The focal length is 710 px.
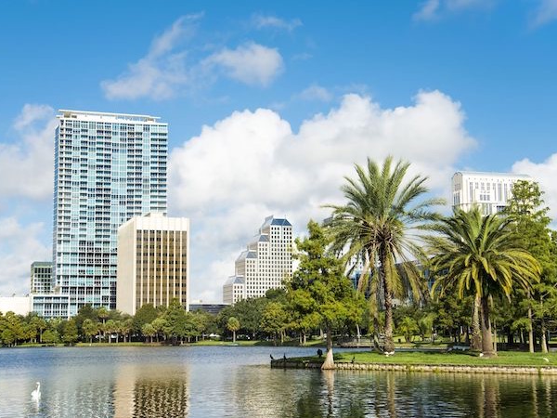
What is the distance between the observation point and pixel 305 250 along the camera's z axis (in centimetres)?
6418

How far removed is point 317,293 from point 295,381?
39.1 feet

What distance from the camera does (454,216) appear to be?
6401 cm

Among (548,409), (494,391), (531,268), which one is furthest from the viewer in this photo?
(531,268)

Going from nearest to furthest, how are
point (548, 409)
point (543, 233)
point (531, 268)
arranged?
point (548, 409) < point (531, 268) < point (543, 233)

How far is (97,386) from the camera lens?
53.2 m

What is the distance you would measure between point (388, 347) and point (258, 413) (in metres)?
32.7

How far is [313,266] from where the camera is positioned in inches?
2492

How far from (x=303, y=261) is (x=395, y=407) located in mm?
28461

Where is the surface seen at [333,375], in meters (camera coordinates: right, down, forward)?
(4.36, 13.20, 56.20)

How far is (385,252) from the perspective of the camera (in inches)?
2587

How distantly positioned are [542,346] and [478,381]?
87.9 ft

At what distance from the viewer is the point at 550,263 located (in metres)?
70.2

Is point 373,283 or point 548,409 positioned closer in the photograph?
point 548,409

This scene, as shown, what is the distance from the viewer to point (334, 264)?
63.8m

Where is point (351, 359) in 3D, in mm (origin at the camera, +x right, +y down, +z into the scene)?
(6529, 13549, 63806)

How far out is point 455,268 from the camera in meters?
62.4

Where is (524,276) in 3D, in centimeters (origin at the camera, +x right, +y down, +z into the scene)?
(2356, 647, 6903)

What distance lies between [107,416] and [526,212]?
57523 millimetres

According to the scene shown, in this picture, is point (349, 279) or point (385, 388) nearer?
point (385, 388)

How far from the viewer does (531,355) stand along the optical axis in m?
62.2

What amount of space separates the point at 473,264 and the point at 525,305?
1284 cm
